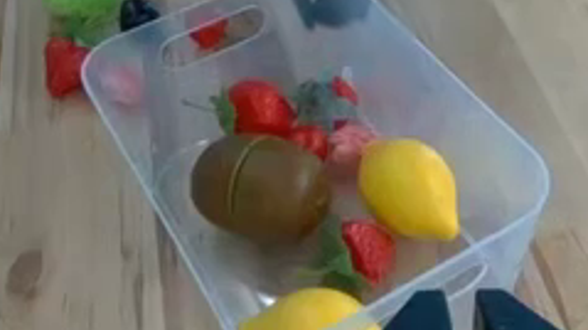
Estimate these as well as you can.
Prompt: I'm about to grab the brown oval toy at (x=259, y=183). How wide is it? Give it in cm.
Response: Best guess: 6.3 cm.

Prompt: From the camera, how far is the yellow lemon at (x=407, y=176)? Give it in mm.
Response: The depth is 331 mm.

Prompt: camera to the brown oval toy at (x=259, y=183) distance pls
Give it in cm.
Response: About 35.6 cm from the camera.

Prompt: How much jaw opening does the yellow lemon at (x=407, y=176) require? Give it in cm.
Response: Around 4.1 cm, I'd say.

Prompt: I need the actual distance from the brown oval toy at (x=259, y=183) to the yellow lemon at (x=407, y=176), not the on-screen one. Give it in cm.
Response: 7.0 cm

